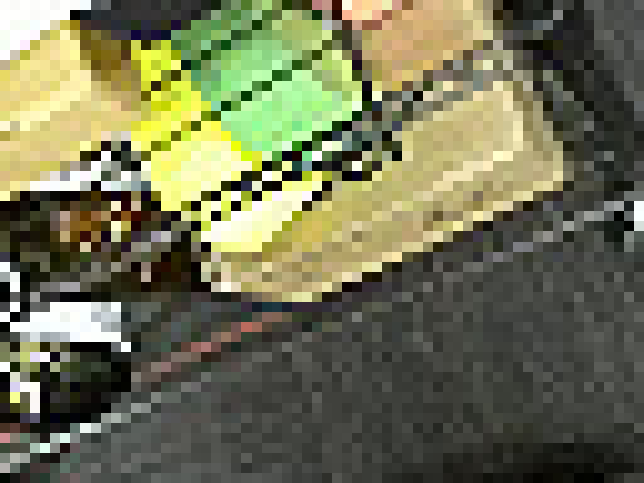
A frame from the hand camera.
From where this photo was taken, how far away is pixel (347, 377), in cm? Close to 100.8 centimetres.
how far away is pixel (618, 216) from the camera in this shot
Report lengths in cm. It's roughly 88.9 centimetres from the lens.
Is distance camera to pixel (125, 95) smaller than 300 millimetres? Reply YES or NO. NO.
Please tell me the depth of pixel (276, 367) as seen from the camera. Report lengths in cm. That's 104.9 centimetres.
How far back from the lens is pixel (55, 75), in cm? 41.8 centimetres or so.
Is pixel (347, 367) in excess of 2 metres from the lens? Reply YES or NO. NO.
